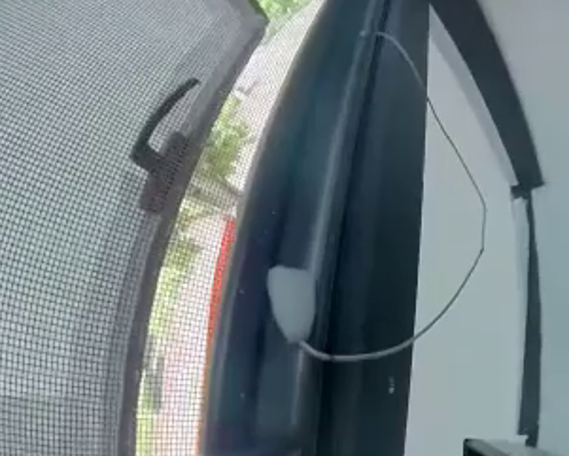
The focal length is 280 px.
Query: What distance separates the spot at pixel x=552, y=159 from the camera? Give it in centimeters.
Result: About 63.5 cm
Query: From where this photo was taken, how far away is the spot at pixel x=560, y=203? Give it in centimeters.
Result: About 65.0 cm
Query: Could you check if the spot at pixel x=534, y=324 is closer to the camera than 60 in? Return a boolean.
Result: True
